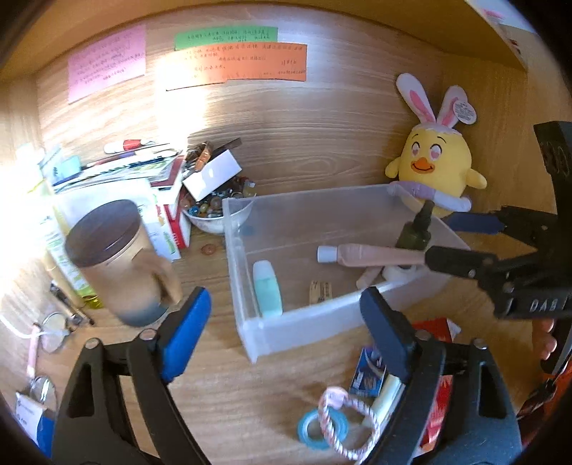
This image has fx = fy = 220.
| depth reading for the spot at (288, 142) | 0.338m |
| the spot at (315, 123) depth value | 0.331m |
| closest to lens, the spot at (256, 419) or the spot at (405, 150) | The spot at (256, 419) |
| distance from the spot at (296, 153) to the spot at (256, 419) | 0.366m |
| the spot at (363, 171) rearward offset from the spot at (296, 153) | 0.059m |
| the spot at (315, 123)–the spot at (363, 171) distance | 0.146m |
